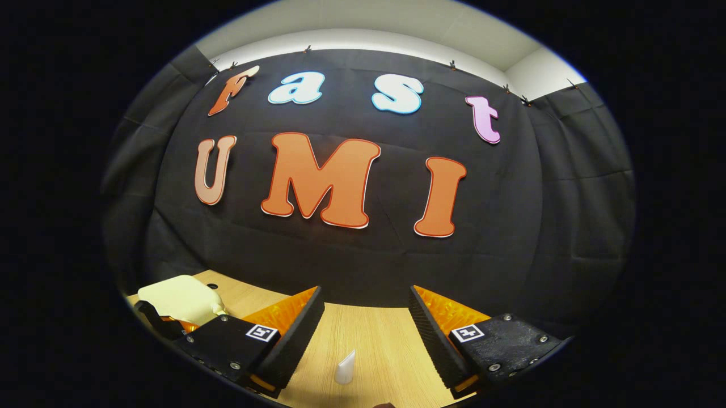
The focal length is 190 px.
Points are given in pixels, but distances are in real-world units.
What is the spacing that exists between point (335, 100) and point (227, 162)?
1.546 ft

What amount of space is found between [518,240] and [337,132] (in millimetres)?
904

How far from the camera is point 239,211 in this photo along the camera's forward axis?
0.540 metres

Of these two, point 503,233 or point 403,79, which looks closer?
point 403,79

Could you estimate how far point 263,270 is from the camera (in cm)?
58.0

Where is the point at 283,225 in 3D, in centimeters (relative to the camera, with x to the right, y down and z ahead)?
(-26.7, 6.1, 55.3)

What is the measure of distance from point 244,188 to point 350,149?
39.8 centimetres

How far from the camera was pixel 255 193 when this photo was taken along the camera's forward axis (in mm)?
536

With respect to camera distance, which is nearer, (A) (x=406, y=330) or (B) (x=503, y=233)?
(A) (x=406, y=330)

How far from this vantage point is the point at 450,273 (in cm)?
59.8

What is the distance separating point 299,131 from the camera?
1.719 ft

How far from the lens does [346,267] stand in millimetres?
584

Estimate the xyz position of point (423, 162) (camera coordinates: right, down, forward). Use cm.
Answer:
(19.0, -17.3, 55.0)

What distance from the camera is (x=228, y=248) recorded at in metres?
0.558

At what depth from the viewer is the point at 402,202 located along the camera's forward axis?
0.559 m

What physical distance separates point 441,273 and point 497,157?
0.568m

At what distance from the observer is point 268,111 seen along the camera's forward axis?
0.512 m

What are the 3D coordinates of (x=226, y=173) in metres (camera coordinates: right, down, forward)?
(-0.513, -0.151, 0.519)

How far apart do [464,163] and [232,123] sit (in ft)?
2.965

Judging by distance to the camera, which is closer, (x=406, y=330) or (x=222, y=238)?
(x=406, y=330)

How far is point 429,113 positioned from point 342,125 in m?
0.313
